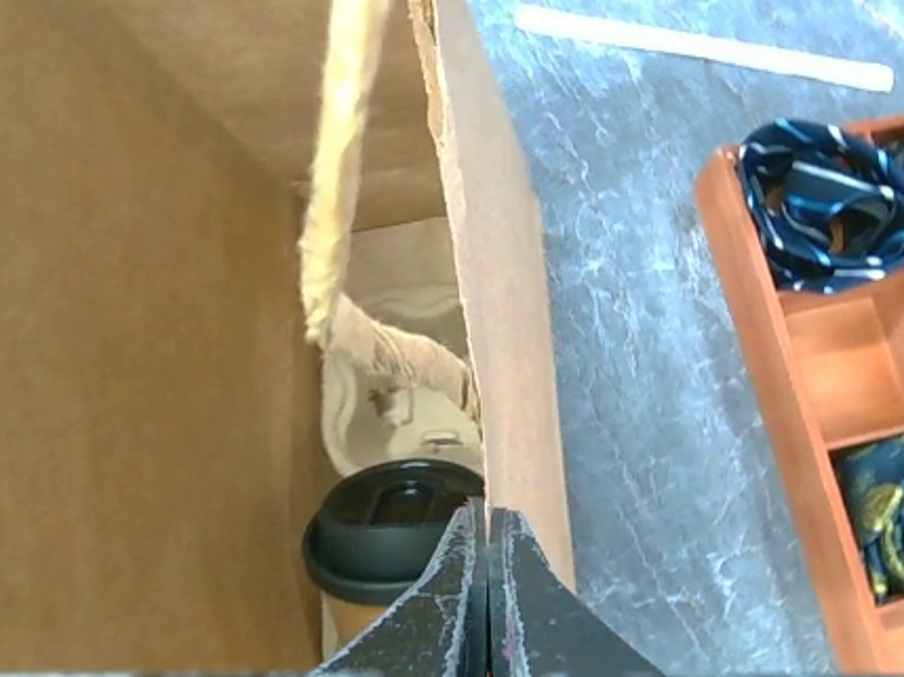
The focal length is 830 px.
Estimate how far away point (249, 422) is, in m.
0.337
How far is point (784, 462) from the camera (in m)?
0.458
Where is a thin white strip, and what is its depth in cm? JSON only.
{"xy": [532, 20], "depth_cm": 51.3}
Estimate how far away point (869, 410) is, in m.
0.474
